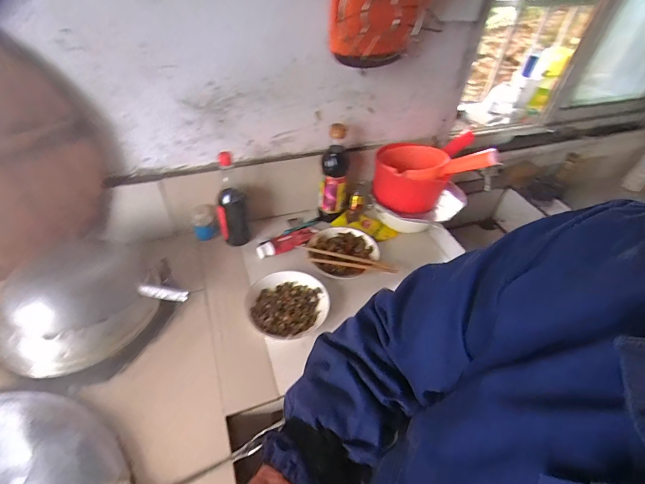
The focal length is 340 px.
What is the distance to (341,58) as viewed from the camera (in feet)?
2.263

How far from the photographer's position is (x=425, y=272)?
1.255 feet

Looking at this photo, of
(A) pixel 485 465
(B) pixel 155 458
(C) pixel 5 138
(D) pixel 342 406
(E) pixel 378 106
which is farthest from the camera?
(E) pixel 378 106

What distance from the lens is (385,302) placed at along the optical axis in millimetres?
384

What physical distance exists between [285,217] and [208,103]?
0.362 meters

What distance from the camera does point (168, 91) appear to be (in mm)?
679

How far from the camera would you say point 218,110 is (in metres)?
0.736

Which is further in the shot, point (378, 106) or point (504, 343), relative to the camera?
point (378, 106)

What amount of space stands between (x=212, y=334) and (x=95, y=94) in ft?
1.673

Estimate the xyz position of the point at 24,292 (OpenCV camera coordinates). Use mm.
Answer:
(-497, 84, 574)

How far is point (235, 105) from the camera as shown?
74.3 cm

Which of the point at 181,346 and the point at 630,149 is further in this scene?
the point at 630,149

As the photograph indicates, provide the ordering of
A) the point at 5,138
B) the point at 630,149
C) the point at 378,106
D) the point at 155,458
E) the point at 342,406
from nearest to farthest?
the point at 342,406
the point at 155,458
the point at 5,138
the point at 378,106
the point at 630,149

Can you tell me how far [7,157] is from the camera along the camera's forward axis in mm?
632

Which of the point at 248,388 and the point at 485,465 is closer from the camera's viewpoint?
the point at 485,465

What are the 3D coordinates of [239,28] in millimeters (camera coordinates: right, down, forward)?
(-153, -394, 635)

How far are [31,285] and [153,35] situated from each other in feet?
1.559

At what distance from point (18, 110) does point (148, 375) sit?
523mm

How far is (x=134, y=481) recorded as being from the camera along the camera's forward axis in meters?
0.506

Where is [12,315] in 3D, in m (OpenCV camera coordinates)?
(-0.521, 0.124, 0.578)

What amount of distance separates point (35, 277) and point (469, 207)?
48.40 inches

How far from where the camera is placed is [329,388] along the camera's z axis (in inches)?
14.08

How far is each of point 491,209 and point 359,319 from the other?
43.98 inches
